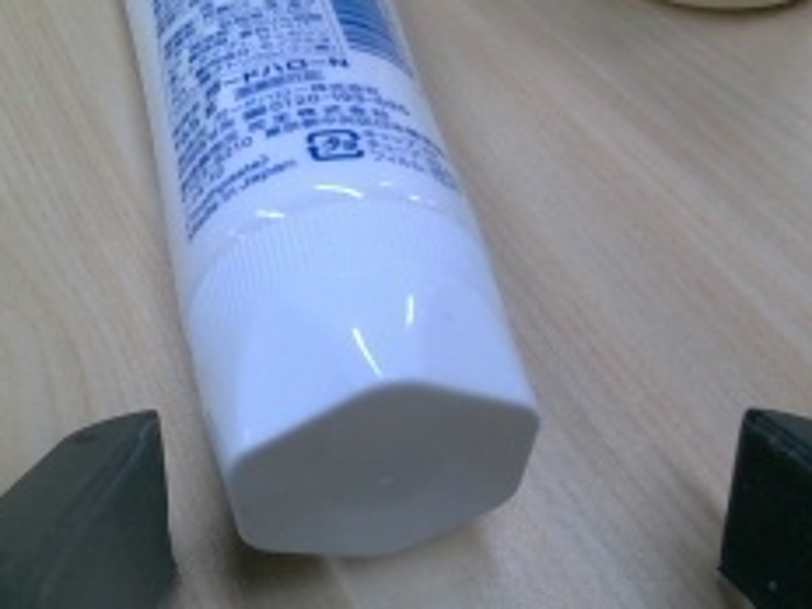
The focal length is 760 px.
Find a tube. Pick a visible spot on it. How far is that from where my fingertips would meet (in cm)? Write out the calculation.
Where the fingertips would meet: pixel (439, 470), depth ≈ 11.2 cm
Tube: pixel (369, 404), depth ≈ 7.3 cm
Forward = object depth − fingertip depth = 7.3 − 11.2 = -3.9 cm
Right of the fingertips ≈ -1.0 cm
Down from the fingertips ≈ -0.9 cm
Total distance = √(forward² + right² + down²) = √((-3.9)² + (-1.0)² + (-0.9)²) = 4.1 cm
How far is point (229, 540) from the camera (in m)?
0.11
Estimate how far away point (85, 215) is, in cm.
13.7
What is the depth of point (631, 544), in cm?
10.6
